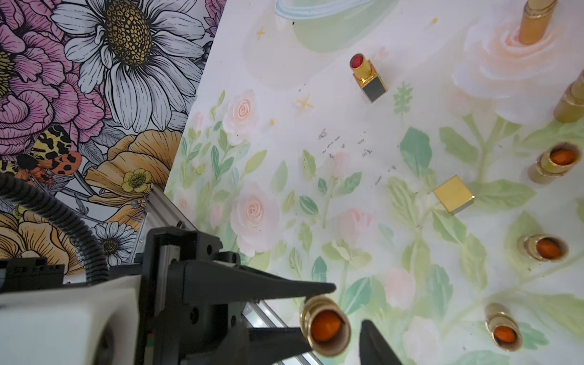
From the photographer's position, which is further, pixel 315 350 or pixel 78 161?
pixel 78 161

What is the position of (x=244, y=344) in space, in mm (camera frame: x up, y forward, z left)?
(-55, 86, 17)

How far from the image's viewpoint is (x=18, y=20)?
0.402 meters

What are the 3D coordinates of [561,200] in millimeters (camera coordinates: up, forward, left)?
(-13, 185, -221)

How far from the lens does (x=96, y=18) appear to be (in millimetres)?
457

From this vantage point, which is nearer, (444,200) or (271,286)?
(271,286)

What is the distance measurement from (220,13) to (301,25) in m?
0.301

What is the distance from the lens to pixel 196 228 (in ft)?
1.577

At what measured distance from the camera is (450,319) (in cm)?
21.6

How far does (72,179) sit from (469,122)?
68.1cm

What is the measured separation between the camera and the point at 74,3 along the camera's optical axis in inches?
17.11

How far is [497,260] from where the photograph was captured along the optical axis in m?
0.203

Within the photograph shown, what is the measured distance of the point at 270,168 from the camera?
0.385 meters

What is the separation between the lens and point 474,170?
0.224 meters

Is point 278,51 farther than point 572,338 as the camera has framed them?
Yes

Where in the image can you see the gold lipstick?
[331, 337]

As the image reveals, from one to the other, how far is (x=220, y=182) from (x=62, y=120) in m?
0.311

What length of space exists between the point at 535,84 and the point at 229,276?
293 mm
